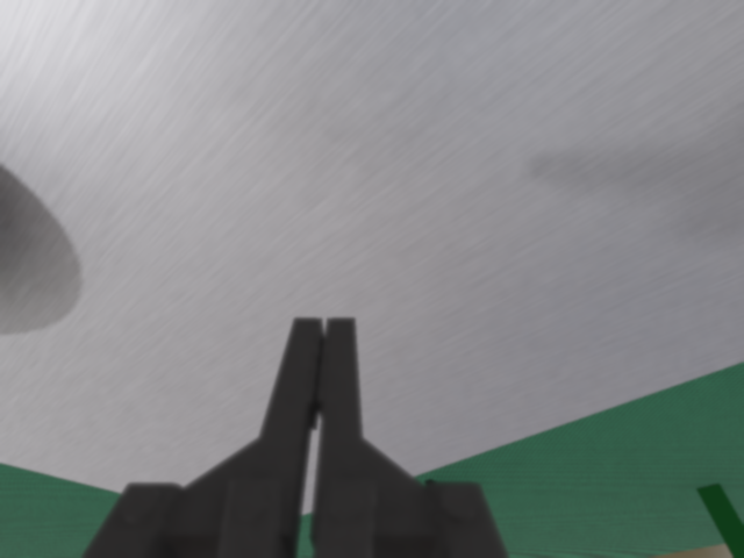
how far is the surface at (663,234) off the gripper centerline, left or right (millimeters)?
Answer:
Roughly 132 millimeters to the right for the surface at (663,234).
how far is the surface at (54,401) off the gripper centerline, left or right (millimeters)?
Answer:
Roughly 189 millimeters to the left for the surface at (54,401).
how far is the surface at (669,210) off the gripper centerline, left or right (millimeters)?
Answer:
Roughly 129 millimeters to the right for the surface at (669,210).
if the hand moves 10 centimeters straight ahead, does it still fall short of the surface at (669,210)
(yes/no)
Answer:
no
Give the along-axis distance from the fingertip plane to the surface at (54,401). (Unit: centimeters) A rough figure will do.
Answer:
About 9 centimeters, forward only.
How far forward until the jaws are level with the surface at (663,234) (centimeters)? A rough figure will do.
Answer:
I'd say 9 centimeters.
